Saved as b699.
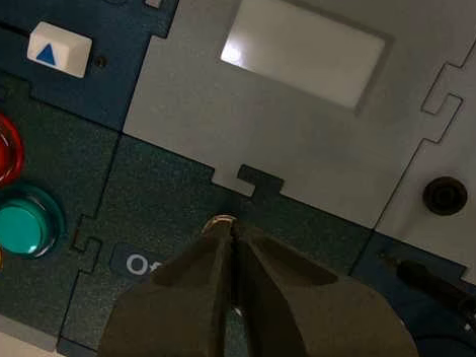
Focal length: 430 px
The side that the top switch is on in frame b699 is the left.
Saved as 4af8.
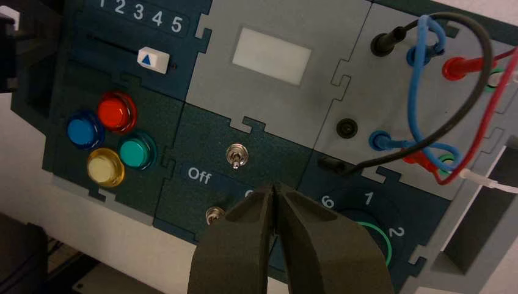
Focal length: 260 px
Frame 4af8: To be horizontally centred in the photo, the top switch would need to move right.
